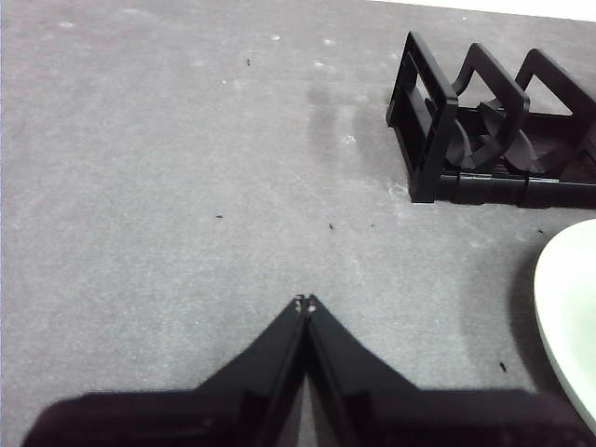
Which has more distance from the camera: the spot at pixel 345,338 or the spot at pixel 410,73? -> spot at pixel 410,73
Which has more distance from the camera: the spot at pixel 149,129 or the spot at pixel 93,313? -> spot at pixel 149,129
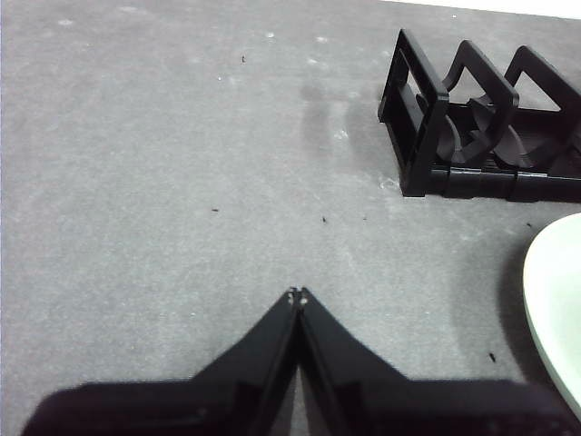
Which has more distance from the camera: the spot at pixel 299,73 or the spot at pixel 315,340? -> spot at pixel 299,73
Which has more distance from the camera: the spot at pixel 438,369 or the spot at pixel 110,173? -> spot at pixel 110,173
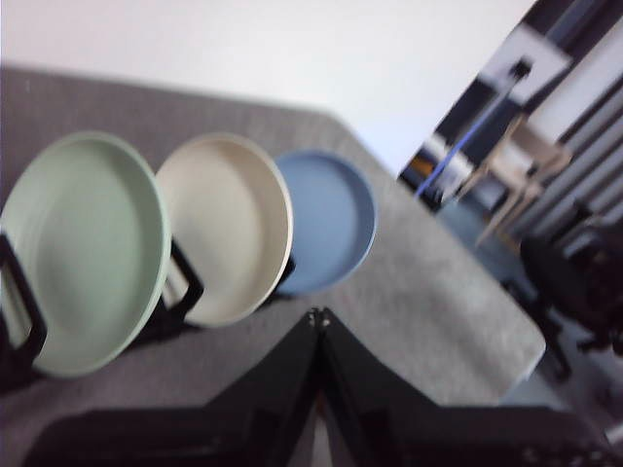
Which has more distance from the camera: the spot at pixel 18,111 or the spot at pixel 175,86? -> spot at pixel 175,86
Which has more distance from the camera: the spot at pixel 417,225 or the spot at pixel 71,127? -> spot at pixel 417,225
